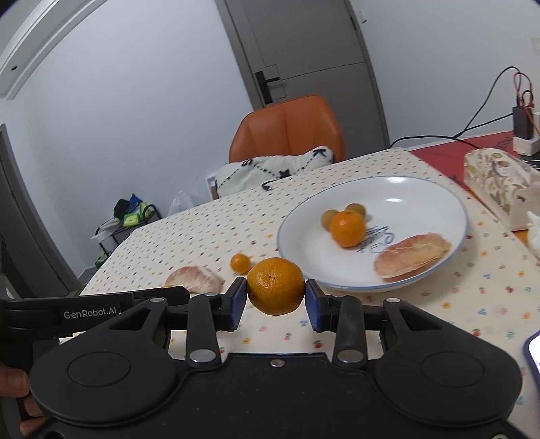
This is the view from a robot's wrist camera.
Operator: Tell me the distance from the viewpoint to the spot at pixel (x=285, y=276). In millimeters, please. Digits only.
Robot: 124
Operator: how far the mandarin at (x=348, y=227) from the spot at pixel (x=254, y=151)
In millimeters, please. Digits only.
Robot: 824
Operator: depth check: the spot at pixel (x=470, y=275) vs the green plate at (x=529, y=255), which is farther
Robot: Green plate not found
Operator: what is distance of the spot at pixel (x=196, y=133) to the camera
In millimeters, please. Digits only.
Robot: 1684
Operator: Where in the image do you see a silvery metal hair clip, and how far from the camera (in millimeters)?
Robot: Not visible
